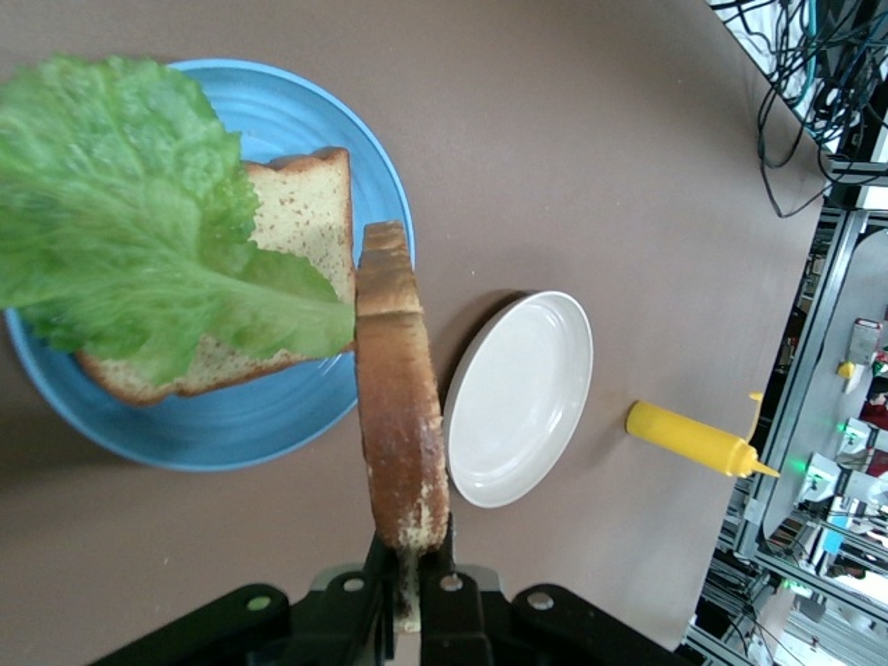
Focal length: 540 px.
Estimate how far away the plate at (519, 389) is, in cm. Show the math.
Real size ≈ 19.9 cm
Edges: (472, 503), (560, 293)
Apparent size = sqrt((560 - 472)^2 + (503 - 293)^2) = 228 px
Depth = focal length * real size / apparent size = 540 * 19.9 / 228 = 47.1 cm
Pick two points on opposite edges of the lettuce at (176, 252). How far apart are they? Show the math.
Real size ≈ 12.4 cm
Edges: (176, 71), (176, 375)
Apparent size = 375 - 71 = 304 px
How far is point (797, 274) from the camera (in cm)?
120.9
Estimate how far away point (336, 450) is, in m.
0.37
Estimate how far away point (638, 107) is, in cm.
52.3
